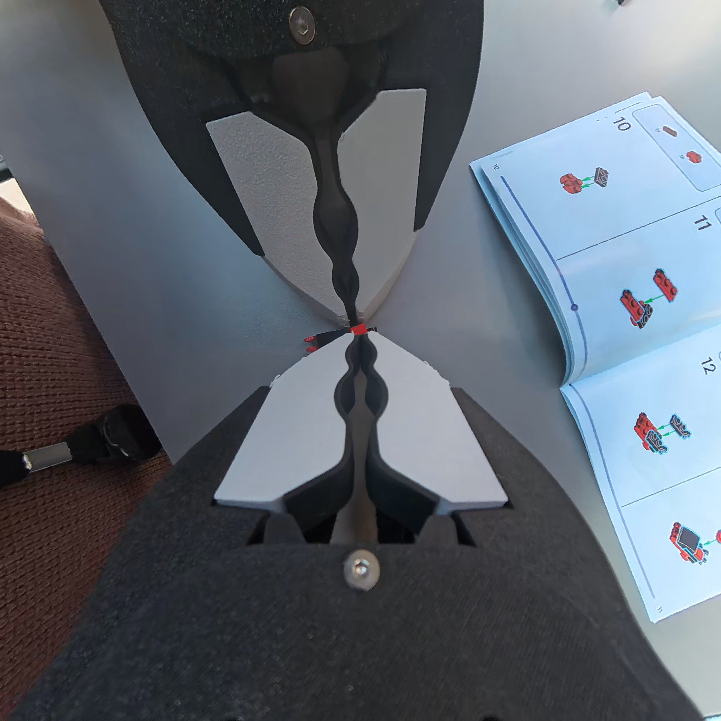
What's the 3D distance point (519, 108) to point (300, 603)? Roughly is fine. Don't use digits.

twenty-two centimetres

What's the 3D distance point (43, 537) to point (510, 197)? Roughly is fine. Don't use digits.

twenty-five centimetres

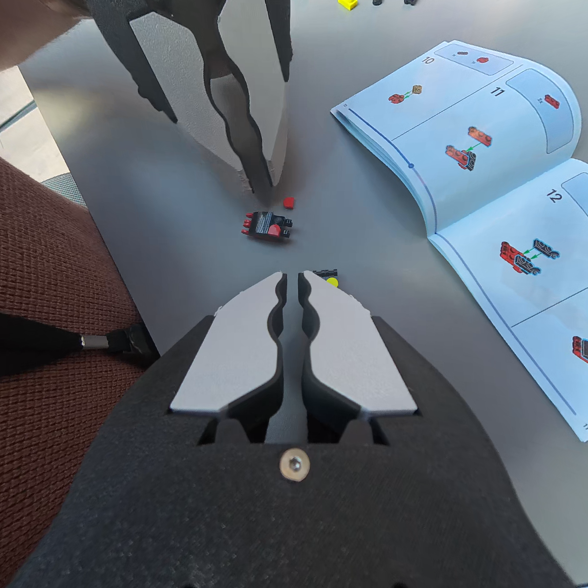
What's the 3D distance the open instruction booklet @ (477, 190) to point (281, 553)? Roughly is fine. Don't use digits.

nineteen centimetres

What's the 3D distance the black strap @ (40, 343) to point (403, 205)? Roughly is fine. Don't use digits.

twenty-two centimetres

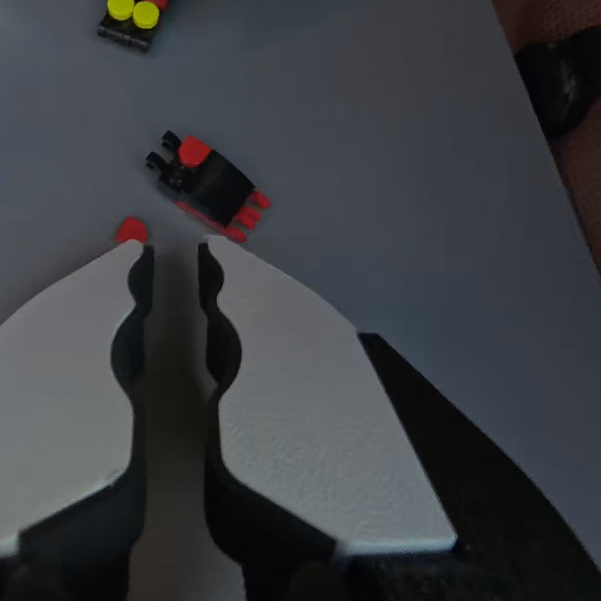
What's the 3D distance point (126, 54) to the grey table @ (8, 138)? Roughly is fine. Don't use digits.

five centimetres

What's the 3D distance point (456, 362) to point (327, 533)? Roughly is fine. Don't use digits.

twelve centimetres

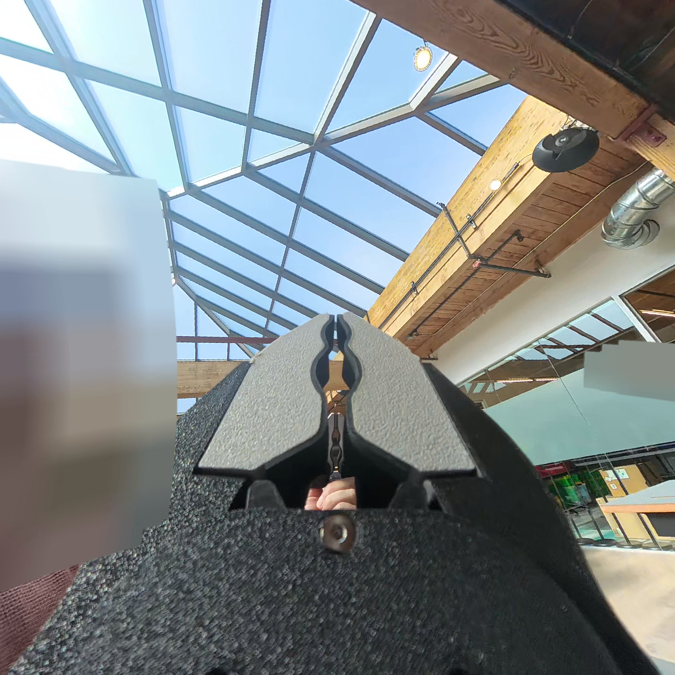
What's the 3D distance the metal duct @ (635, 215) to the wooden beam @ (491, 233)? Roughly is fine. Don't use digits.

one hundred eight centimetres

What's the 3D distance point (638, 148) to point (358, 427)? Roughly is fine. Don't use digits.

three hundred eleven centimetres

